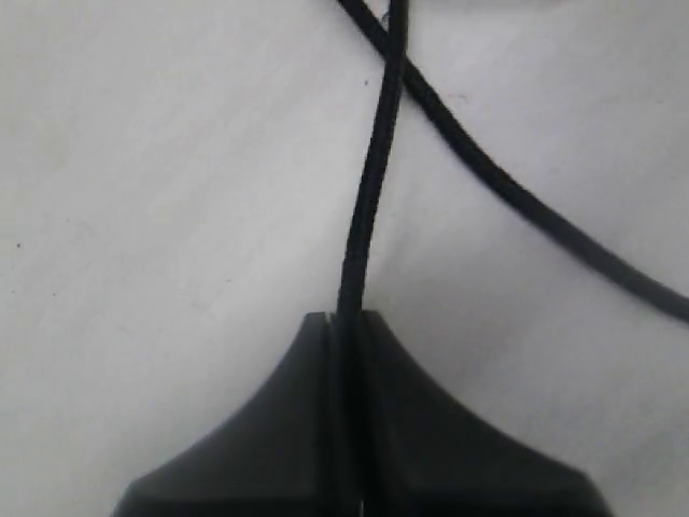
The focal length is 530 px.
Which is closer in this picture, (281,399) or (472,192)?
(281,399)

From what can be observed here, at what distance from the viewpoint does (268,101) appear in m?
0.180

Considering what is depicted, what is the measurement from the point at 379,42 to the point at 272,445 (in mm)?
139

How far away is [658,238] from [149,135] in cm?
16.7

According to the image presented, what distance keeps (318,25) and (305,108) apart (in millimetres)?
28

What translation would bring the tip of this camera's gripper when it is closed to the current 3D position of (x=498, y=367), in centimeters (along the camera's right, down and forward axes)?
(4.6, 0.9, 4.2)

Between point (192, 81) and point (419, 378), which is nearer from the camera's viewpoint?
point (419, 378)

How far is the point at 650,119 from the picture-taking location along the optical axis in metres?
0.158

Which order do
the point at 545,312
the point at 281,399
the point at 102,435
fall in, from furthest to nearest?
the point at 102,435 > the point at 545,312 > the point at 281,399

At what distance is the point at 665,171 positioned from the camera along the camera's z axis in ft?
0.514

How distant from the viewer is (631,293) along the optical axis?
15.6 cm

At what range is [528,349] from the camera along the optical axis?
0.525 feet

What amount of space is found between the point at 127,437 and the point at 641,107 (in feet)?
0.639

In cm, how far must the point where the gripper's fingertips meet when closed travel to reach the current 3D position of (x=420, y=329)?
5.2

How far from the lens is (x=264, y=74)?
7.11 inches

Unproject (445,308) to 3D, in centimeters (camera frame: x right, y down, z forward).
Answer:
(3.2, 2.3, 16.5)

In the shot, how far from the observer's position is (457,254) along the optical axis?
0.542 ft

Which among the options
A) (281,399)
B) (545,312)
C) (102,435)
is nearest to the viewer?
(281,399)

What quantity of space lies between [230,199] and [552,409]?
121mm

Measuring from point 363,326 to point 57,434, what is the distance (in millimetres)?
139

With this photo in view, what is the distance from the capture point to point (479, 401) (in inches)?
6.37

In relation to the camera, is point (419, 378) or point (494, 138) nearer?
point (419, 378)

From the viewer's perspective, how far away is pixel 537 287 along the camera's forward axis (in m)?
0.160

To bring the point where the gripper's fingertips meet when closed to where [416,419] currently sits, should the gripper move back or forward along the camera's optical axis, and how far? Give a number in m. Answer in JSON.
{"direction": "back", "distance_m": 0.047}

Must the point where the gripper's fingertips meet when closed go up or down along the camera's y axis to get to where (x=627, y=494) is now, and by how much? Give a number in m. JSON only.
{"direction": "down", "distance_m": 0.043}

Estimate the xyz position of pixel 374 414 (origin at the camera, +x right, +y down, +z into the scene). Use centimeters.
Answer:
(0.5, 2.6, 7.6)

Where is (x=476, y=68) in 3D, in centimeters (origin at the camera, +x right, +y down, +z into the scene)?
(4.2, -5.2, 16.8)
